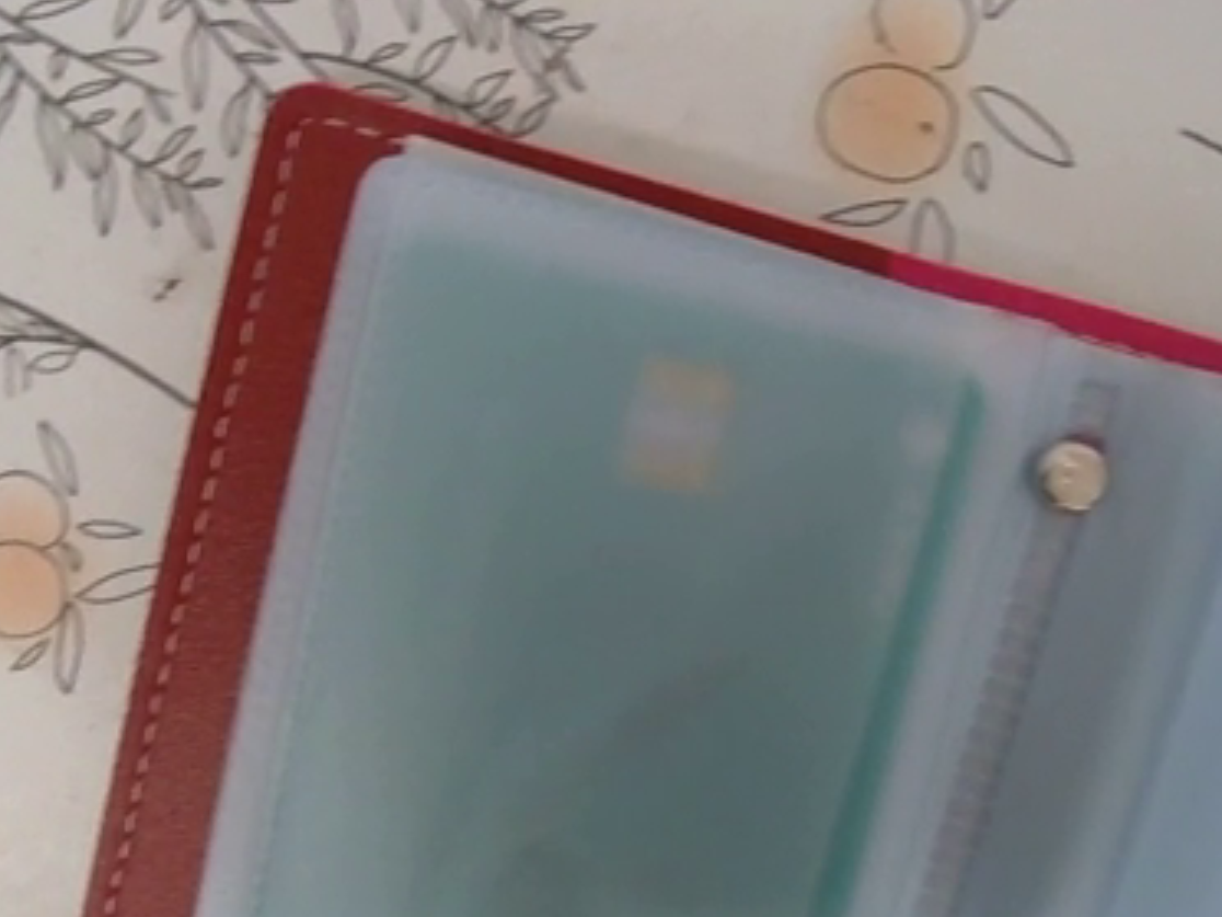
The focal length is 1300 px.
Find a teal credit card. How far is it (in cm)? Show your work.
Pixel: (635, 527)
Endpoints: (300, 663), (869, 821)
Size in the image = sqrt((869 - 300)**2 + (821 - 663)**2) = 591 px
True size ~ 5.5 cm
Distance from the camera = focal length * true size / size in the image = 1300 * 5.5 / 591 = 12.1 cm
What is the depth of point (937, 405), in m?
0.117
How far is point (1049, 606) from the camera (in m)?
0.120
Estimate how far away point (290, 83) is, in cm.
12.1
